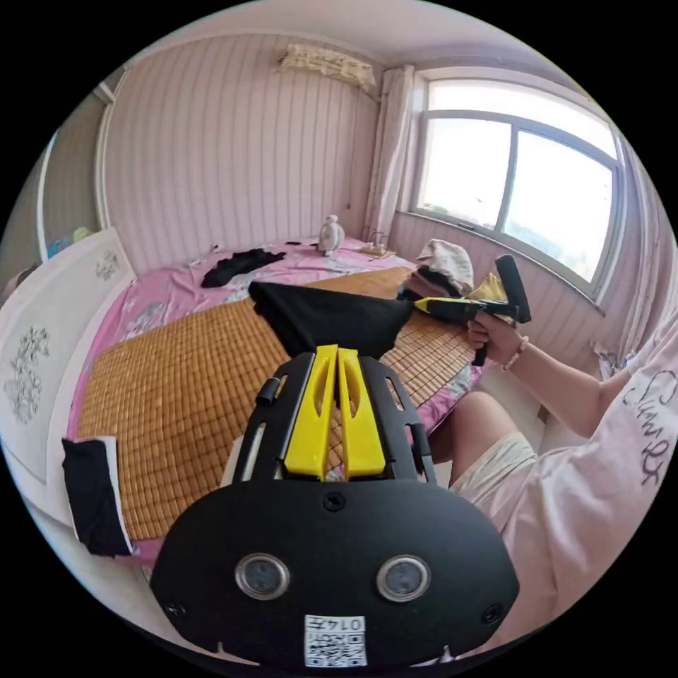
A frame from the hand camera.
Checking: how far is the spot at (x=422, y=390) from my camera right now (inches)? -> 24.1 inches
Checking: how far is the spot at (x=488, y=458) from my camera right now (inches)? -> 12.9 inches
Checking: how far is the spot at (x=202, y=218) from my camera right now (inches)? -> 54.4 inches
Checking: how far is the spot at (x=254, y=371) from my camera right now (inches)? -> 24.0 inches
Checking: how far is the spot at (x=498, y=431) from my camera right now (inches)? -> 14.9 inches
